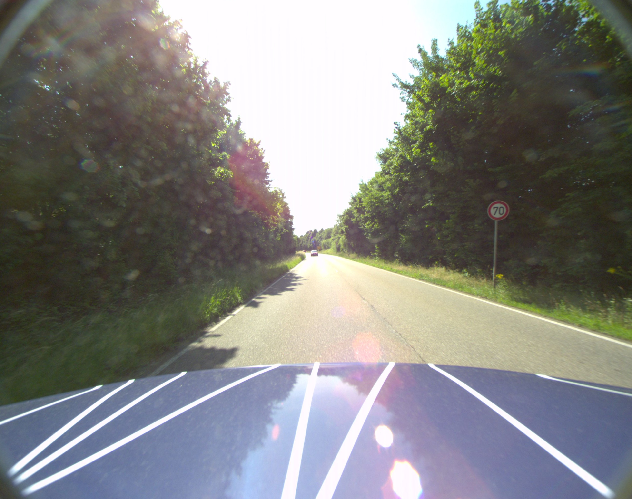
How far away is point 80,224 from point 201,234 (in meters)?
6.47

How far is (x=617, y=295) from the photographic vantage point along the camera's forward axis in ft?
17.4

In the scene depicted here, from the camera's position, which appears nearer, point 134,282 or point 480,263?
point 134,282

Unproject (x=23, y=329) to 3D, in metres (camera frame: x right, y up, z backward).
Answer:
(-5.79, -1.51, -4.37)

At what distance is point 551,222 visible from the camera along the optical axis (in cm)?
694

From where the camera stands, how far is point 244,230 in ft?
56.7

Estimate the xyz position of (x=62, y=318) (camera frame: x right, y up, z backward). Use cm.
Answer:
(-588, -153, -511)

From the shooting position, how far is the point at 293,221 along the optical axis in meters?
45.5

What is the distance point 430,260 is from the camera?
1434 centimetres

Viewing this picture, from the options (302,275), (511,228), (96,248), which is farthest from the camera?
(302,275)

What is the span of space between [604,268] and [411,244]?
10.3m

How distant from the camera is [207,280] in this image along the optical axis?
1088 centimetres

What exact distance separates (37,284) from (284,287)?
23.1ft

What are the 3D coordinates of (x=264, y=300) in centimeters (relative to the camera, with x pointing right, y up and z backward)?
(-181, -165, -755)

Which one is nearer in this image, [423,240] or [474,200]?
[474,200]

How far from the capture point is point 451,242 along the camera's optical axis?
38.3 feet

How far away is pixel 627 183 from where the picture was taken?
17.7 ft

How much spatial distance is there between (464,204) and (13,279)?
14372 mm

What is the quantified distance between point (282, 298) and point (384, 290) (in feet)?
12.7

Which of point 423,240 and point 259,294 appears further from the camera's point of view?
point 423,240

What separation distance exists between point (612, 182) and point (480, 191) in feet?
9.65

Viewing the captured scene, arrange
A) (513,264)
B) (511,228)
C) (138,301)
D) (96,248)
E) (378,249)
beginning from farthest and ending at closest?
1. (378,249)
2. (513,264)
3. (511,228)
4. (138,301)
5. (96,248)

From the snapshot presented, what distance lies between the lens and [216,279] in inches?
471
